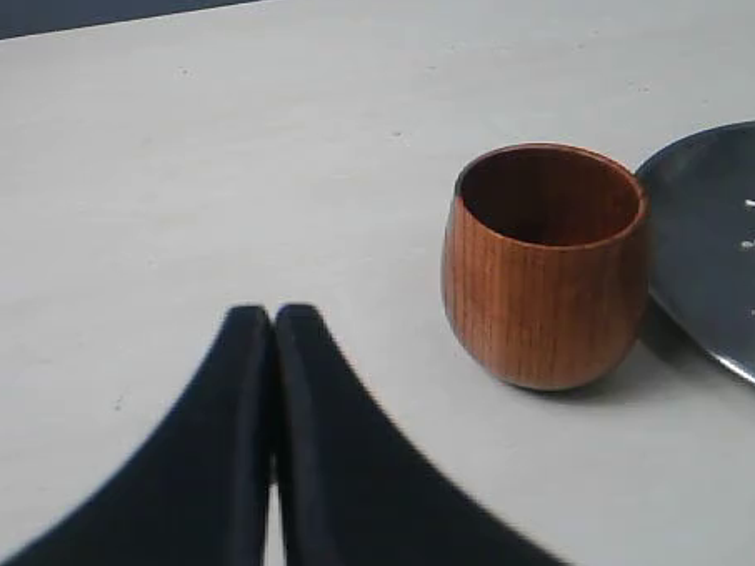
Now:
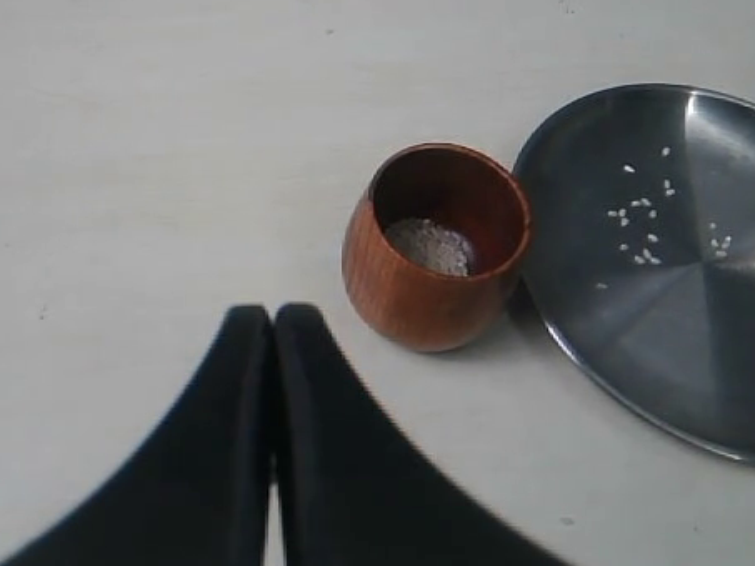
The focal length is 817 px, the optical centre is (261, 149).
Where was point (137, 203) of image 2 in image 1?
[213, 293]
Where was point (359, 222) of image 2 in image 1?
[451, 228]
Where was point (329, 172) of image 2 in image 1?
[415, 245]
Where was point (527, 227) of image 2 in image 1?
[641, 196]
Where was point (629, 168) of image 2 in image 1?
[751, 202]
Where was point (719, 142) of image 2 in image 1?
out of view
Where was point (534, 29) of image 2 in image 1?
[607, 108]
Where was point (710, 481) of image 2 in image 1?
out of view
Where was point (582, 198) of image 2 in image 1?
[707, 233]
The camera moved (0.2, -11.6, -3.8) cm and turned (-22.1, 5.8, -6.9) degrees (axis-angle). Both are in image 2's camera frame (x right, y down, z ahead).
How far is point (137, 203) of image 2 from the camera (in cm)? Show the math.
Match in image 1: (213, 293)
Lens distortion: small
With the camera's turn undone = (213, 293) rotated by (22.1, -5.8, 6.9) degrees = (130, -38)
Shift in y = -38 - 203 = -241 px
Pixels from centre = -38 - 149 = -187 px
Depth = (focal length * move down - pixels from centre * move ahead) / shift = (817 * (-11.6) - (-187) * (-3.8)) / (-241) = (-9477.2 - 710.6) / (-241) = -10187.8 / (-241) = 42.3 cm
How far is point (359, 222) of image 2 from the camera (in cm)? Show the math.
Match in image 1: (451, 228)
Lens distortion: small
With the camera's turn undone = (451, 228) rotated by (22.1, -5.8, 6.9) degrees = (378, -74)
Shift in y = -74 - 222 = -296 px
Pixels from centre = -74 - 149 = -223 px
Depth = (focal length * move down - pixels from centre * move ahead) / shift = (817 * (-11.6) - (-223) * (-3.8)) / (-296) = (-9477.2 - 847.4) / (-296) = -10324.6 / (-296) = 34.9 cm
